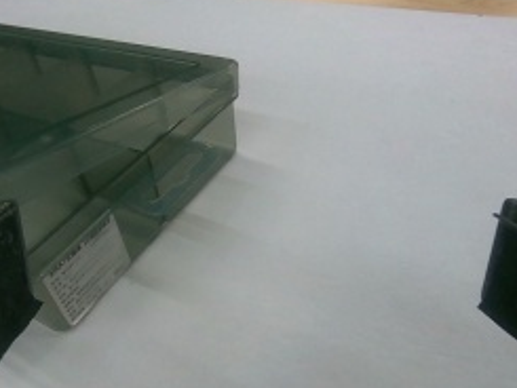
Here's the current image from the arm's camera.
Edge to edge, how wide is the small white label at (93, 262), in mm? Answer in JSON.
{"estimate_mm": 34}

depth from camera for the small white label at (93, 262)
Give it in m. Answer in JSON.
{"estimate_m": 0.167}

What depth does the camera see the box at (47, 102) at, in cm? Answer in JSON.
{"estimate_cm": 21.6}

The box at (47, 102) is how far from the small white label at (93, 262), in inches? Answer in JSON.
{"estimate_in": 3.7}

